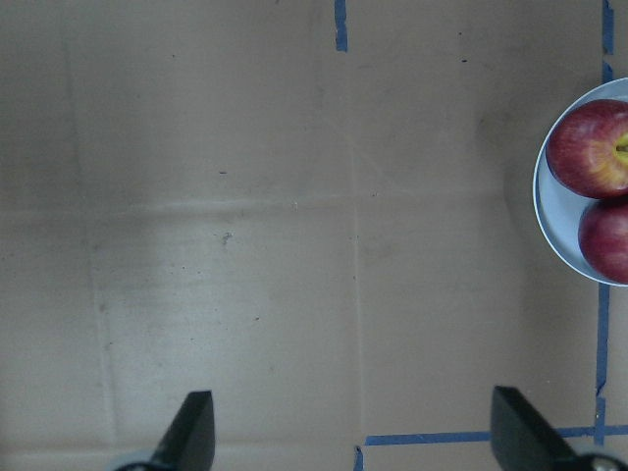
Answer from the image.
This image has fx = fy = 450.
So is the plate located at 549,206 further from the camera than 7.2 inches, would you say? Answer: Yes.
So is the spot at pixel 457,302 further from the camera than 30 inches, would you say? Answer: No.
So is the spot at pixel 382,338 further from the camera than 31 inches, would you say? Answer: No.
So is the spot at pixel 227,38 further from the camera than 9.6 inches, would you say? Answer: Yes.
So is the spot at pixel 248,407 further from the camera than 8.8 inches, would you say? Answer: Yes.
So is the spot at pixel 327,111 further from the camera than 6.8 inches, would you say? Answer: Yes.
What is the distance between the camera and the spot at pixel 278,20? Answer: 16 inches.
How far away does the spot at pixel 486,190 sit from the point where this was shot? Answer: 16 inches.
